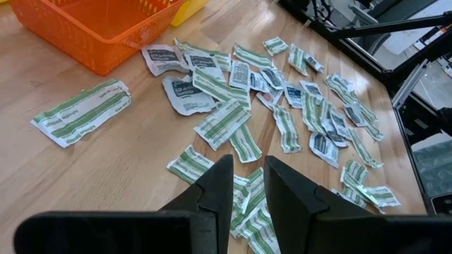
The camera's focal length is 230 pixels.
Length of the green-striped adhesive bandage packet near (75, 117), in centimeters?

roughly 8.1 cm

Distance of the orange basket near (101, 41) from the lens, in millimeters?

roughly 185 mm

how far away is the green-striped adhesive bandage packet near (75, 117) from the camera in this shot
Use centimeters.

roughly 19.9 cm

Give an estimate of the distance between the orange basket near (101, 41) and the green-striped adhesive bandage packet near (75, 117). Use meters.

roughly 0.070 m

